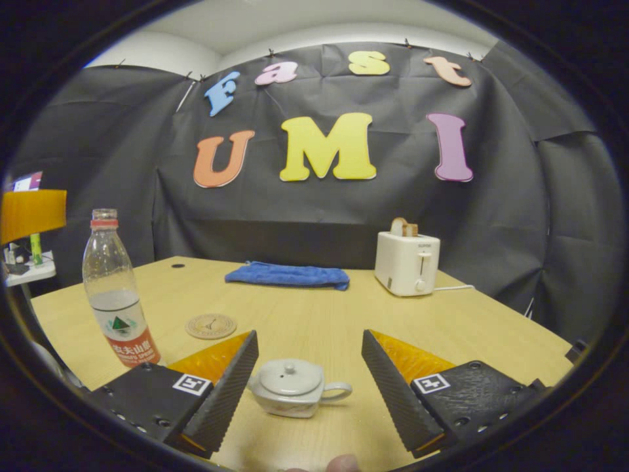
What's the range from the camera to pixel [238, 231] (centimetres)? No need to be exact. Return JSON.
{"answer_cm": 78}
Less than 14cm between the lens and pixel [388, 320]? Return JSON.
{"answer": false}
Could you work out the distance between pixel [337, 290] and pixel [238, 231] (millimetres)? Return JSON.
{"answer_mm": 483}
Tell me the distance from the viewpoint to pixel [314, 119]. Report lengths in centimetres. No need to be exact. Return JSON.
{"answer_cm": 72}
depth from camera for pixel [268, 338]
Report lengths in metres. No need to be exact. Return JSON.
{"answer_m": 0.29}
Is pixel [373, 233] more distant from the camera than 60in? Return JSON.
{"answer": false}
